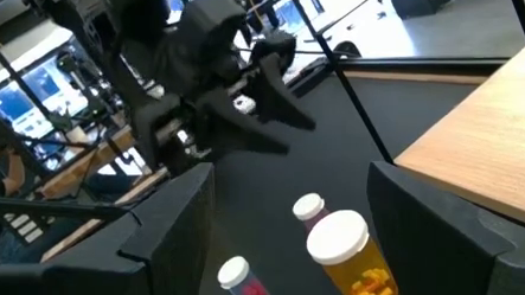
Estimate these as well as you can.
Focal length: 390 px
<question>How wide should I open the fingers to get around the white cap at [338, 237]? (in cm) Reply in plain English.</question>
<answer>Just about 4.3 cm.</answer>
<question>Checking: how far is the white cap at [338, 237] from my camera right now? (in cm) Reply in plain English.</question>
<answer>26.3 cm from the camera.</answer>
